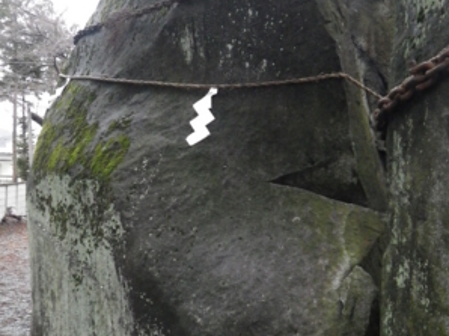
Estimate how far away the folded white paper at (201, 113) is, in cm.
270.0
